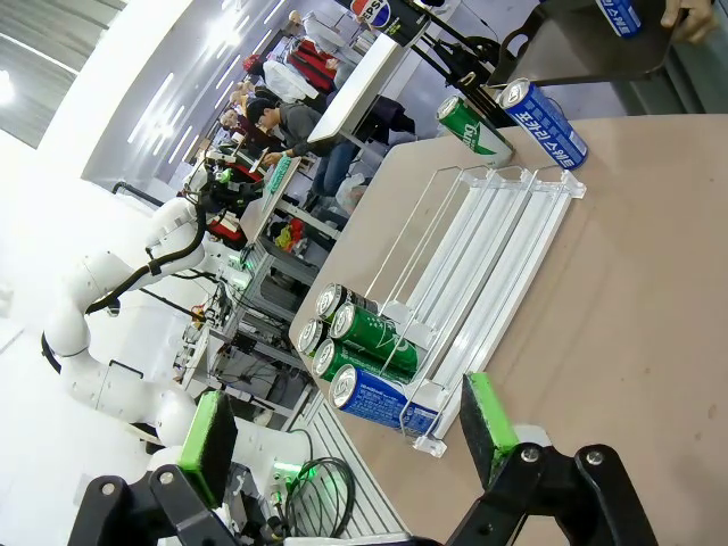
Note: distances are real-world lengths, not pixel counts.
spatial distance point (38,164) to point (43,152): 0.12 m.
point (43,152) distance to camera: 2.99 m.
depth at point (663,395): 0.28 m.
point (229,328) distance from viewpoint: 2.65 m.
camera-to-point (47,76) distance: 2.83 m.
estimated depth of point (38,164): 2.98 m.
point-to-point distance point (229,328)–point (132,496): 2.71 m.
range point (663,395) to point (47,76): 4.75 m.
